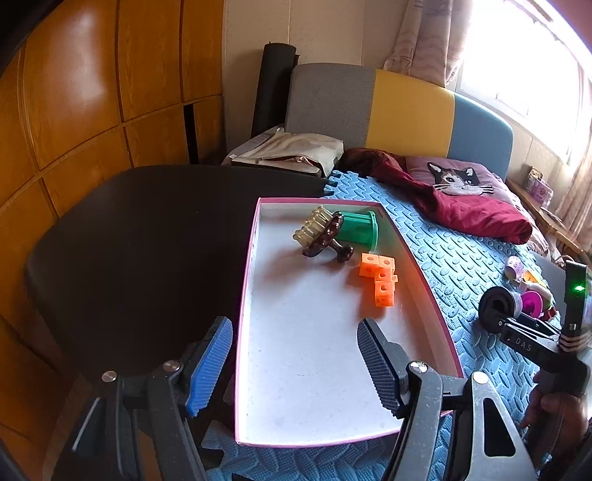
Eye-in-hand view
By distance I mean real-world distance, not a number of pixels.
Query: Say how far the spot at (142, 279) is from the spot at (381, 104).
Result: 1.021 meters
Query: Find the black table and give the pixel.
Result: (127, 241)
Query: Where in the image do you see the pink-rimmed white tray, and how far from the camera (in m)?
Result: (251, 259), 0.244 meters
